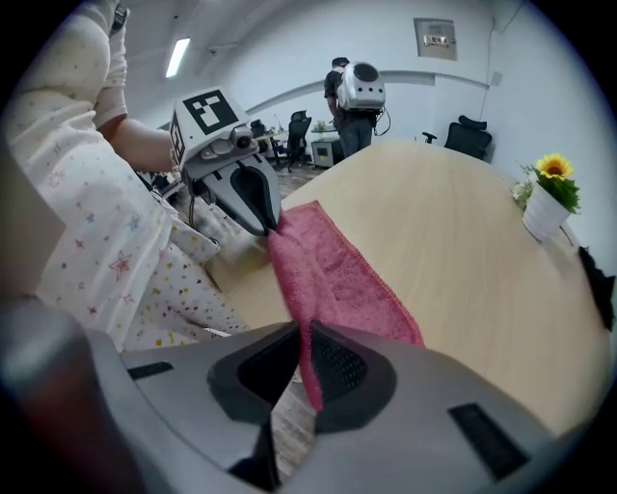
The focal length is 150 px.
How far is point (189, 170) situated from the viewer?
0.414ft

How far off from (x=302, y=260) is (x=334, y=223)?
9.3 centimetres

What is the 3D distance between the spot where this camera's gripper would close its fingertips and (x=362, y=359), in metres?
0.06

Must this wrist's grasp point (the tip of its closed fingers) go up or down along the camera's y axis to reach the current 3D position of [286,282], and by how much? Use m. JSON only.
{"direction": "up", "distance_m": 0.021}

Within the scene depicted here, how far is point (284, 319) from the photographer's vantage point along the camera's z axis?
13.8 cm

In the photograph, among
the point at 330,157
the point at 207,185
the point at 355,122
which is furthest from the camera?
the point at 330,157

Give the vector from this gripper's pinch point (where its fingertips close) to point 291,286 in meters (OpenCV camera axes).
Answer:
(-0.009, -0.018, 0.035)

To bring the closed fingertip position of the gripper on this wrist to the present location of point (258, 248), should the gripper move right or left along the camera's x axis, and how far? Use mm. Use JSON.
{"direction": "left", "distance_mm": 68}

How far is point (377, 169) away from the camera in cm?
33.0

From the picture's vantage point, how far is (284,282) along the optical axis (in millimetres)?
148

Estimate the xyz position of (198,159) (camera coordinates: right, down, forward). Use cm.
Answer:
(-12.9, -10.7, 13.0)

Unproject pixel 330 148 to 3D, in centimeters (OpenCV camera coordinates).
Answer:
(31.6, -148.3, 183.3)

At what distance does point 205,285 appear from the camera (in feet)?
0.61

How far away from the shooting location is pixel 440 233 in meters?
0.17

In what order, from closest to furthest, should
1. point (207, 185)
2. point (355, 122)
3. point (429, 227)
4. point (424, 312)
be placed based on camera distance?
point (424, 312) < point (207, 185) < point (429, 227) < point (355, 122)

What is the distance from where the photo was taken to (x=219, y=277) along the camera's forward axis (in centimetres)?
19.1

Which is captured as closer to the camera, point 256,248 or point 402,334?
point 402,334

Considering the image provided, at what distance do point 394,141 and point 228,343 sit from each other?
85.6 centimetres

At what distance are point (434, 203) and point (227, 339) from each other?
342mm

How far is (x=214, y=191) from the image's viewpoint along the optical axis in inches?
5.75

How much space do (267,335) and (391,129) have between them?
252.6 centimetres

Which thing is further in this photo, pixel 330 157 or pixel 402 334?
pixel 330 157

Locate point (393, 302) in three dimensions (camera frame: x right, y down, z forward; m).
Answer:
(0.088, 0.053, 0.133)

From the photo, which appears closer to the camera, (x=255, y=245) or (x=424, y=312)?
(x=424, y=312)

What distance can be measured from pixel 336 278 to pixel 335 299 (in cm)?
2.4

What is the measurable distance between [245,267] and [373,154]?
0.51 meters

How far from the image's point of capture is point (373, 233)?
0.19 meters
